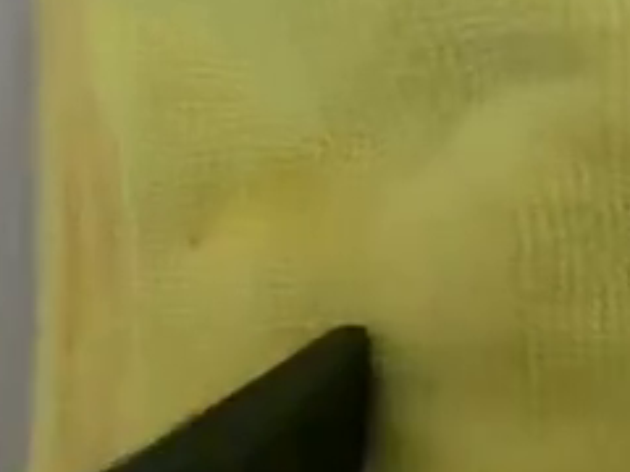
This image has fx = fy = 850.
**Question:** At what distance from the camera does the spot at pixel column 38, row 174 appear (meters)?
**Answer:** 0.12 meters

**Question:** camera to the spot at pixel column 471, row 108 distance pls
In meters, please.
**Answer:** 0.10 meters

**Question:** Find the depth of the spot at pixel column 198, row 318. In meters, please.
**Answer:** 0.11 meters

**Question:** Guess how far the spot at pixel column 174, row 82 is from the lens. In meters, please.
**Answer:** 0.11 meters

**Question:** Depth to the spot at pixel column 190, row 103, please. In meters, please.
**Answer:** 0.11 meters

**Question:** What's the 3D distance the spot at pixel column 442, row 365 to the spot at pixel column 174, row 82 (meters)?
**Answer:** 0.05 meters

**Question:** How far from the camera would you say the spot at pixel column 497, row 292 is (meters)?
**Answer:** 0.10 meters

